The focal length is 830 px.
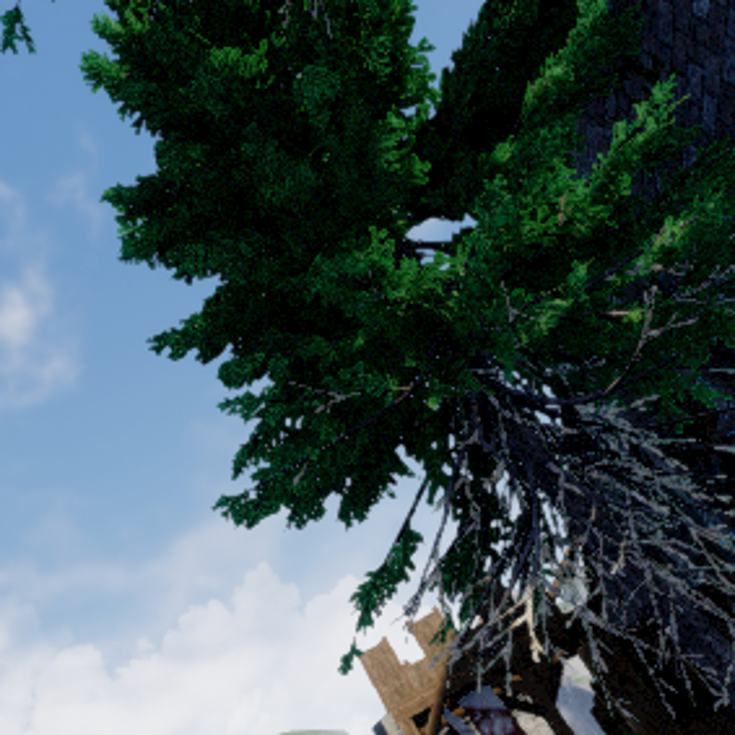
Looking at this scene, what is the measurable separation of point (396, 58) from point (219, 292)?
11.4 feet

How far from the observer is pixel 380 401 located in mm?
7703

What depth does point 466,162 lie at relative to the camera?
7.75 m

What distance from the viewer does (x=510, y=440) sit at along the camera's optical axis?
7.30 m

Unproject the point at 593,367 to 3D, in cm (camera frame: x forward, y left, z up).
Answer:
(741, -176, -5)

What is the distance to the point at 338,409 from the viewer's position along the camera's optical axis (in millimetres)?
8766

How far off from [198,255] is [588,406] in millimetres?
3266

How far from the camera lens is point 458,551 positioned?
7.65 meters

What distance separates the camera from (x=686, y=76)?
8.27 meters

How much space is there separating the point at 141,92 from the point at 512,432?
15.2 ft

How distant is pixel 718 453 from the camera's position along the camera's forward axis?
11771mm

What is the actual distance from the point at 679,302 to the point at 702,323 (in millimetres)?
264

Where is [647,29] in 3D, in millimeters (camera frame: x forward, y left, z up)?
(8368, -2346, 2939)

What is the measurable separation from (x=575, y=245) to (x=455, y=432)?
1.86m

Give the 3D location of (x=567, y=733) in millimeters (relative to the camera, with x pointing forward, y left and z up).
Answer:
(24138, -5372, -10427)

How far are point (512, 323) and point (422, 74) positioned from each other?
2895mm

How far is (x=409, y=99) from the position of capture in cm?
777

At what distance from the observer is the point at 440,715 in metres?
25.1
